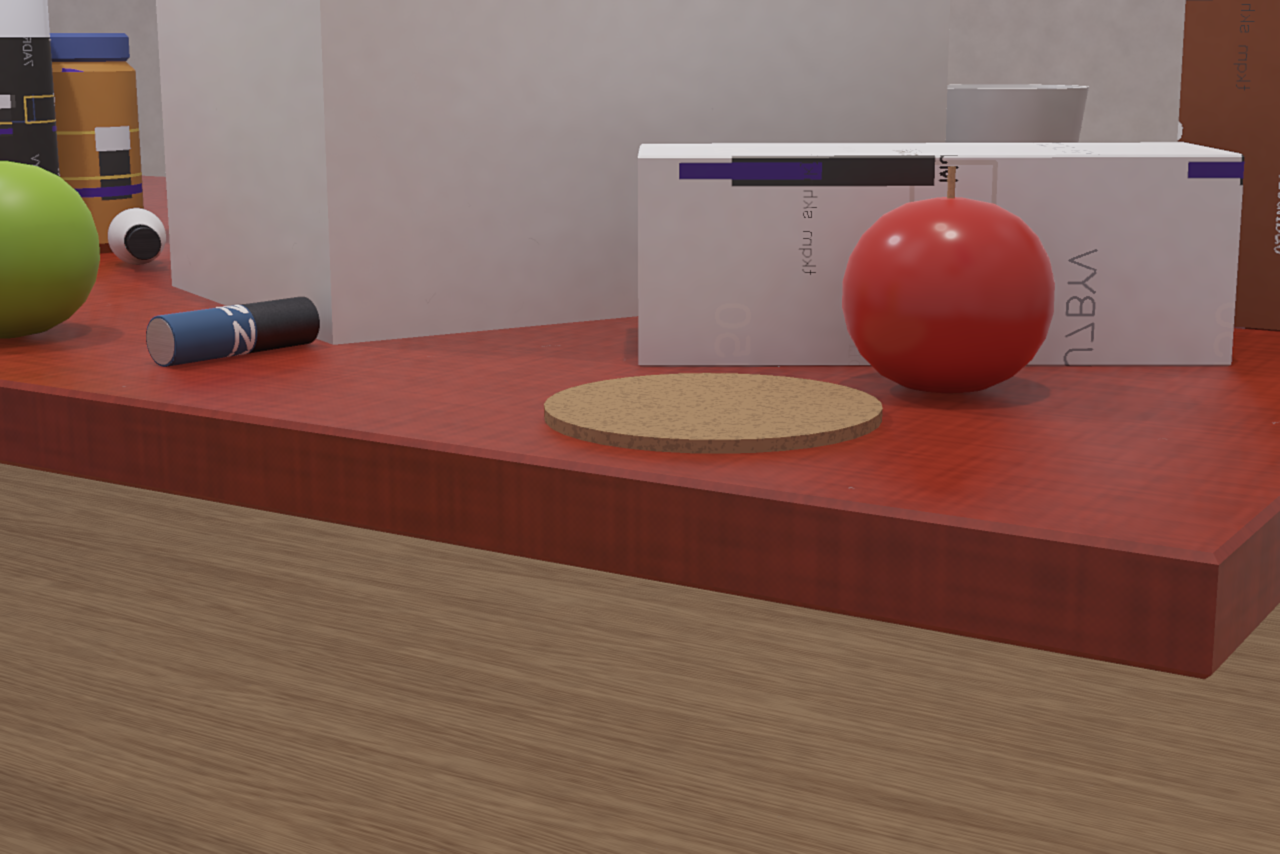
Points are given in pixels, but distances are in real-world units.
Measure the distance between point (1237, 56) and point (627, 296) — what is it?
0.846ft

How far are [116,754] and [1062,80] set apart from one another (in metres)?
2.45

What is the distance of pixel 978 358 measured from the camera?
1.858 feet

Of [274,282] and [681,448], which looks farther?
[274,282]

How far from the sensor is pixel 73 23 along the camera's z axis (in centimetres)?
445.8

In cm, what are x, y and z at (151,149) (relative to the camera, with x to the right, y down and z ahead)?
(-120.0, -68.1, 447.7)

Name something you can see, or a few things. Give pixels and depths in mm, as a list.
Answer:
- box [805,209]: 631 mm
- bulb [137,236]: 904 mm

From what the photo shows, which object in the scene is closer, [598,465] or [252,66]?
[598,465]

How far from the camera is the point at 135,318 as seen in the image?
0.76 m

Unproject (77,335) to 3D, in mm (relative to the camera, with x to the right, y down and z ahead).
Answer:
(-221, -36, 716)

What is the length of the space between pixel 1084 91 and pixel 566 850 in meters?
1.62

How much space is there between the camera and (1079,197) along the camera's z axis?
2.063 ft

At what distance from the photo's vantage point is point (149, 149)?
4.48m

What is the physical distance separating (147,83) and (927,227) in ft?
13.64

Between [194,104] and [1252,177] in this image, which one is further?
[194,104]

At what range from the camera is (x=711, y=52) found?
2.486 ft

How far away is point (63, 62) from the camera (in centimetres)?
96.5

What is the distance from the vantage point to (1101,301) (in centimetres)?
63.6
